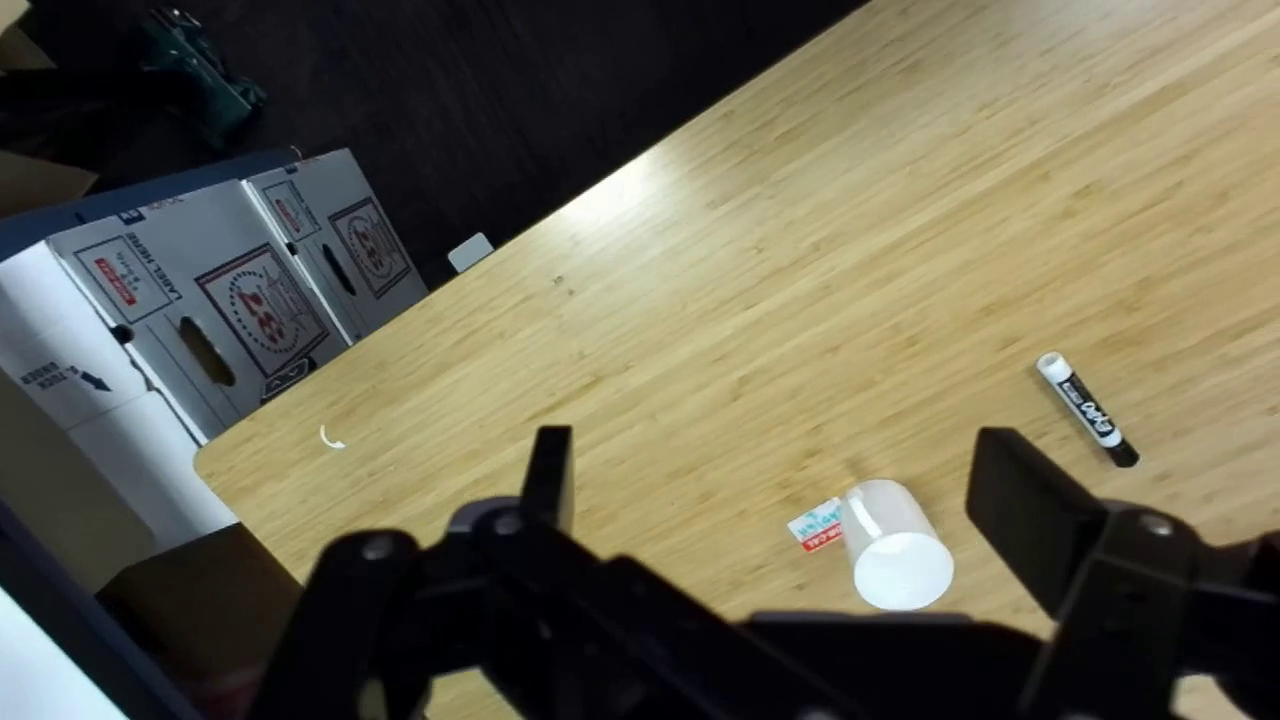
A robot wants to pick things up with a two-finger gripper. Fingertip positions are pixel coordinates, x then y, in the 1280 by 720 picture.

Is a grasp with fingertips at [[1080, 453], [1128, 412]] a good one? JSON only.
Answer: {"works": true}

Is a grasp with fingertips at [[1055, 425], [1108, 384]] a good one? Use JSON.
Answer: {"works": true}

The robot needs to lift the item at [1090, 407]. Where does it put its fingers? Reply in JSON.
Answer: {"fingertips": [[1061, 421], [1104, 393]]}

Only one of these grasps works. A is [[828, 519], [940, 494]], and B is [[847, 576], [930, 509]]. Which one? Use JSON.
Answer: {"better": "B", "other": "slips"}

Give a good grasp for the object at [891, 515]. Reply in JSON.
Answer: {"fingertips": [[838, 562], [947, 525]]}

